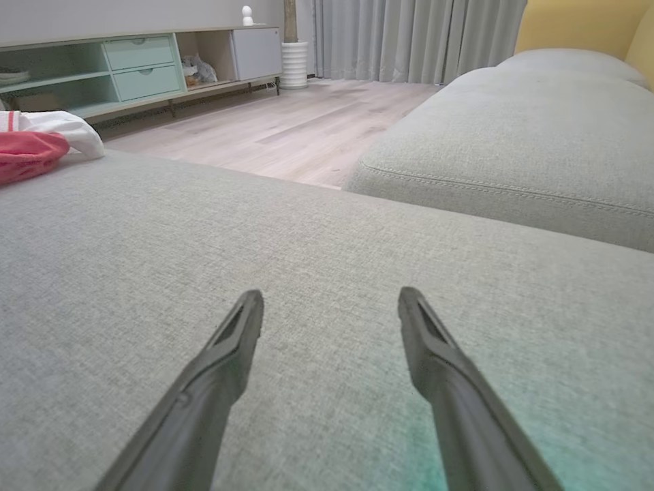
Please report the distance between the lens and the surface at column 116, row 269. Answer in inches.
Its depth is about 6.8 inches.
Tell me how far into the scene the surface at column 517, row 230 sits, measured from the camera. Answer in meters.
The camera is 0.214 meters from the surface at column 517, row 230.
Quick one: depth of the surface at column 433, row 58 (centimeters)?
About 319.4 centimeters.
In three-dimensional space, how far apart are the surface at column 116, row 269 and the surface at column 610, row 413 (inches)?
That's roughly 8.5 inches.
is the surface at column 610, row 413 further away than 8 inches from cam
no
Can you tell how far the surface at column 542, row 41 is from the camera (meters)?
It's roughly 2.134 meters from the lens.
